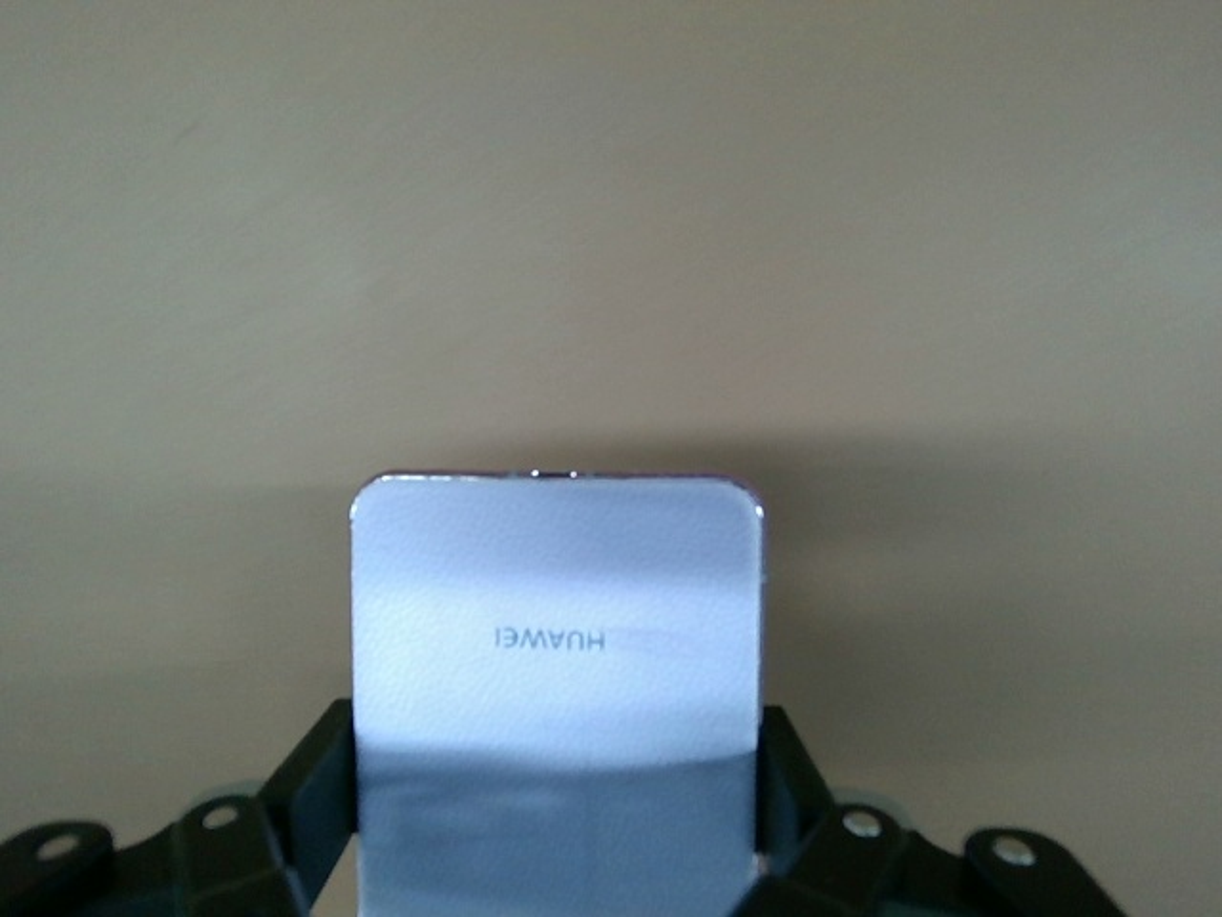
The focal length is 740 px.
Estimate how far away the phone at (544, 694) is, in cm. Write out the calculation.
Actual size ≈ 7.3 cm
Endpoints: (354, 694), (758, 694)
Size in pixels = 758 − 354 = 404 px
Distance = focal length × actual size / size in pixels = 740 × 7.3 / 404 = 13.4 cm
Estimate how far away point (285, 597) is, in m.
0.20
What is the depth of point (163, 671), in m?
0.20
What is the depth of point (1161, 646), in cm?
22.1
